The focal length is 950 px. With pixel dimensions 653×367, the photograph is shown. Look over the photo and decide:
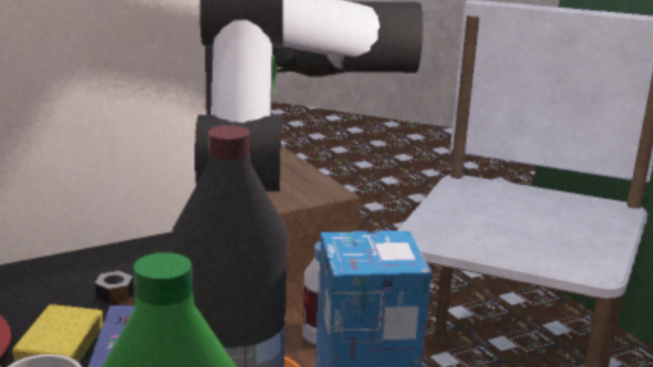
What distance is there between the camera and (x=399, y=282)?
0.698 m

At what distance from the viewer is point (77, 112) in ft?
3.767

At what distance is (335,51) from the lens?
3.620 ft

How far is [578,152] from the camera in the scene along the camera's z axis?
6.804 feet
